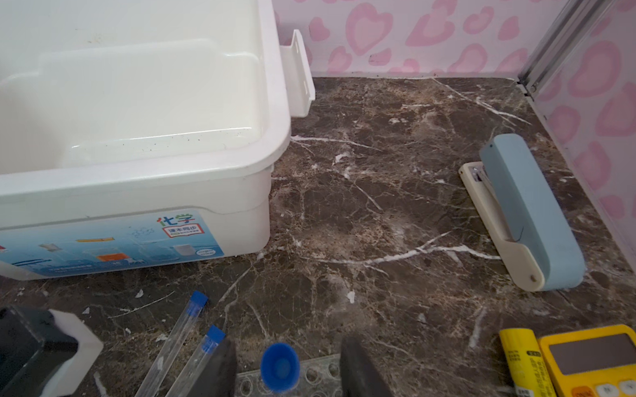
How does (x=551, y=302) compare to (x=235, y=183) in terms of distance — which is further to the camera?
(x=551, y=302)

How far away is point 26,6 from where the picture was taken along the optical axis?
9.33 inches

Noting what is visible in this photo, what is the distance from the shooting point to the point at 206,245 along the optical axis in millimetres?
250

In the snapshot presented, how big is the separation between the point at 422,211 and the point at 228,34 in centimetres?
29.2

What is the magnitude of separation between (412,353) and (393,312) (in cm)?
3.5

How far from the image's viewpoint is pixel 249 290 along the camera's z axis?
28.0 centimetres

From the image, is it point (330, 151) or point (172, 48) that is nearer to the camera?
point (172, 48)

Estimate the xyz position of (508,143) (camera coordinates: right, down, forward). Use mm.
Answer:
(199, -56, 320)

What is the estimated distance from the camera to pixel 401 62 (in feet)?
1.654

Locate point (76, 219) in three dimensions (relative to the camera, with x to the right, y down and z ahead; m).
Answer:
(-0.167, 0.013, 0.173)

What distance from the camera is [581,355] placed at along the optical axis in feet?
0.864

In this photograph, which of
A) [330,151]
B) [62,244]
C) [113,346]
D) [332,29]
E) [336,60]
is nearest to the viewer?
[62,244]

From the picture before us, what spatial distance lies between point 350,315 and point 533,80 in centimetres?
50.6

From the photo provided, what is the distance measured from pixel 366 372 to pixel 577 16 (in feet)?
1.901

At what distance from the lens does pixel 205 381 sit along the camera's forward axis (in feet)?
0.230

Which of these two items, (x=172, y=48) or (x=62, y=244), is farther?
(x=172, y=48)

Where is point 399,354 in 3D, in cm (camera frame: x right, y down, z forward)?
(7.2, 13.2, 26.4)

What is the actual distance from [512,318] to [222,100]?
388 mm

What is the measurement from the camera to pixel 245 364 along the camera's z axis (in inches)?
9.69

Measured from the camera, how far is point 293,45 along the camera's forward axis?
0.841ft

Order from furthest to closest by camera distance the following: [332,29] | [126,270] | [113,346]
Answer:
[332,29] > [126,270] > [113,346]

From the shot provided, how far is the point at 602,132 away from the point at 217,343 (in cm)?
56.5

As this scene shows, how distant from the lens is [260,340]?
0.845ft
